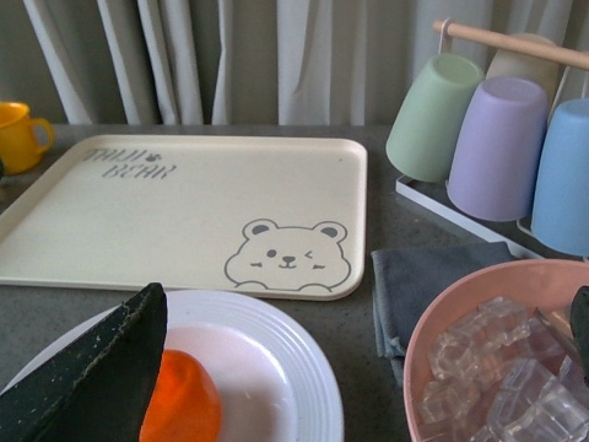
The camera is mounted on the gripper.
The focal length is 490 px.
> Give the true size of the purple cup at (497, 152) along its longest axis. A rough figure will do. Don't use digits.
Twelve centimetres
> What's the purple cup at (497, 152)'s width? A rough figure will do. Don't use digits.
Seven centimetres
